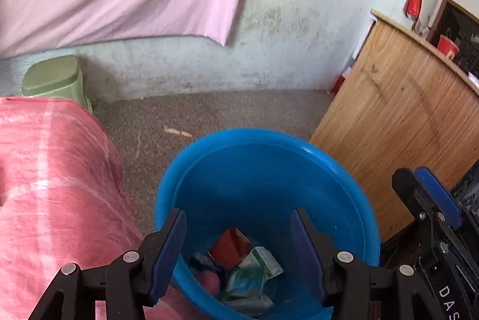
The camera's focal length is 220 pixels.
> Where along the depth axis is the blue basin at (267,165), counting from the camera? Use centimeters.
About 34.1 cm
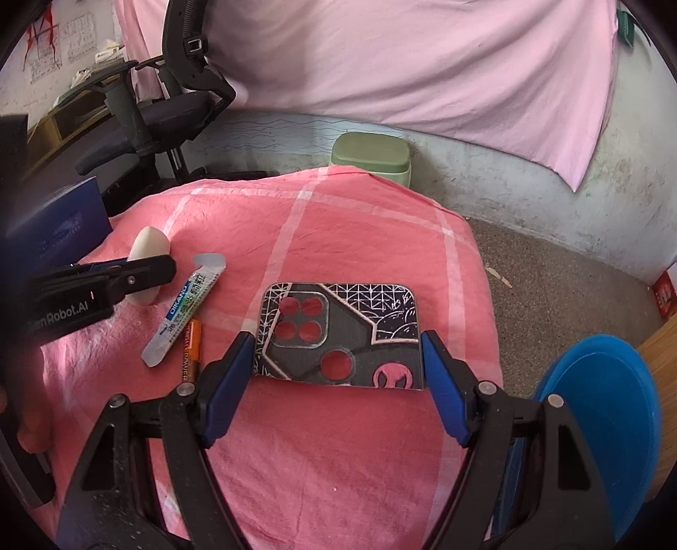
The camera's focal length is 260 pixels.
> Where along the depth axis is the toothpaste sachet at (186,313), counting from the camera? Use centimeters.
About 12.6 cm
